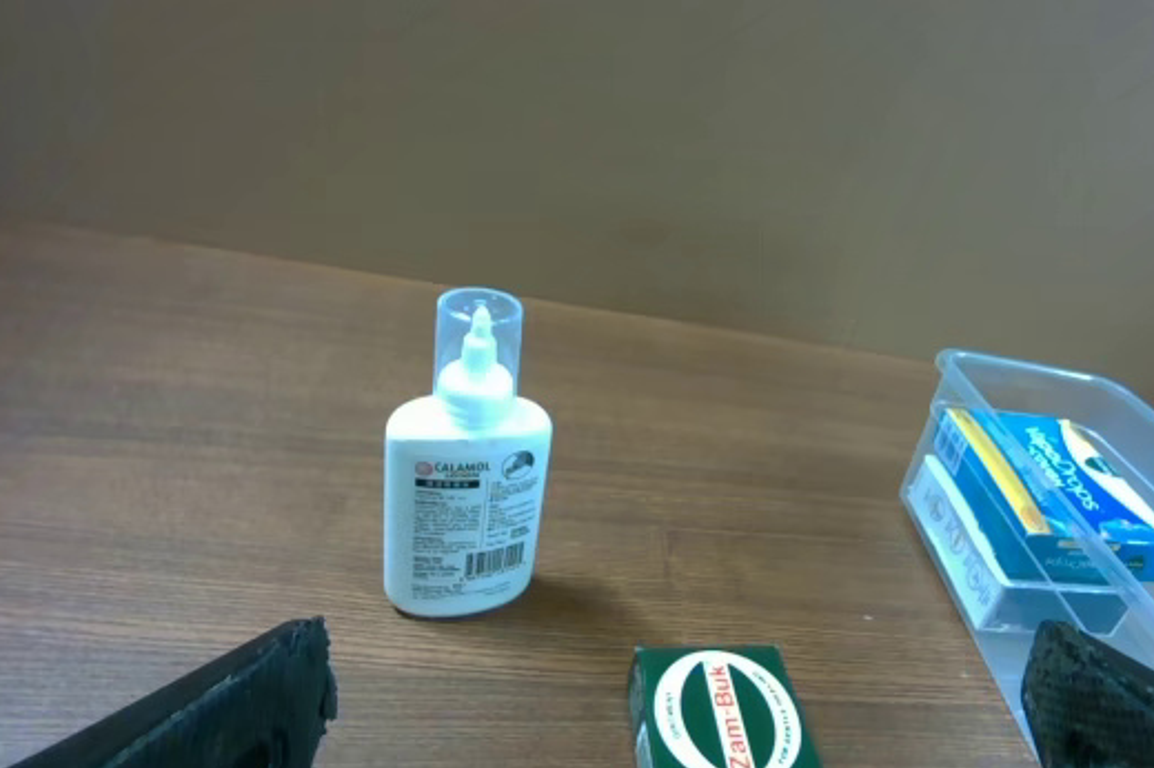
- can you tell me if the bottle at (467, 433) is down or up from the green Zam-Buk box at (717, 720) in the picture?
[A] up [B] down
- [A]
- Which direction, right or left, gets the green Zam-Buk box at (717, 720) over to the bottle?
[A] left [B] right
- [A]
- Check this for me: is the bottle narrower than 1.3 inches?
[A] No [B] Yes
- [A]
